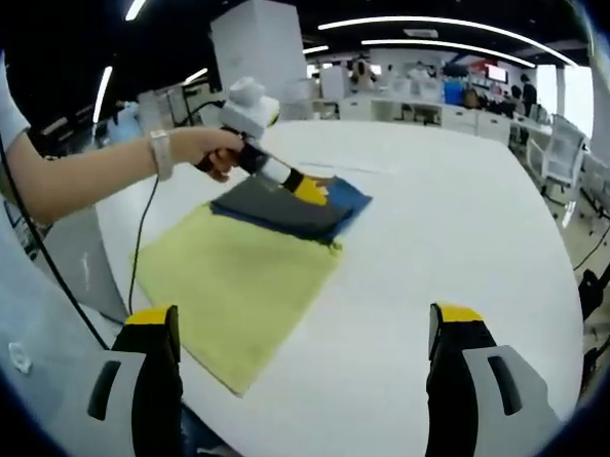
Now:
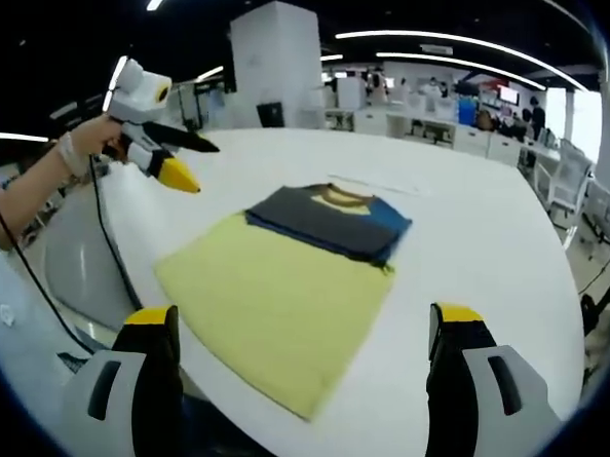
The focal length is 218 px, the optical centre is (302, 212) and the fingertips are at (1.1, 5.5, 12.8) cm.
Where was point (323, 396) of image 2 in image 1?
[254, 369]
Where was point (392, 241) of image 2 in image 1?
[344, 219]
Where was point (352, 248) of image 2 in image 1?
[302, 228]
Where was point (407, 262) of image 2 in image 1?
[359, 239]
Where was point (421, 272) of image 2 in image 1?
[373, 249]
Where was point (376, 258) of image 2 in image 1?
[324, 236]
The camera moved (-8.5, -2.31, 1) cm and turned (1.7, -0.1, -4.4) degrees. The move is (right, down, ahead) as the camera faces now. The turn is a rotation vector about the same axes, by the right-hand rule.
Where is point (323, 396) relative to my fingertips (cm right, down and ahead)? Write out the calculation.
In image 1: (254, 369)
Lens distortion: too large to triangulate
Depth ≈ 16.1 cm
Right of the camera ≈ 2.2 cm
Down from the camera ≈ 18.6 cm
From the fingertips = (right, down, depth) - fingertips = (2.2, 18.6, 16.1) - (1.1, 5.5, 12.8) = (1.1, 13.1, 3.3) cm
Between the fingers? no
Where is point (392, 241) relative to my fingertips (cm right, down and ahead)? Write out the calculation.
In image 1: (344, 219)
Lens distortion: too large to triangulate
Depth ≈ 34.9 cm
Right of the camera ≈ 15.5 cm
Down from the camera ≈ 5.0 cm
From the fingertips = (right, down, depth) - fingertips = (15.5, 5.0, 34.9) - (1.1, 5.5, 12.8) = (14.4, -0.5, 22.1) cm
Between the fingers? no
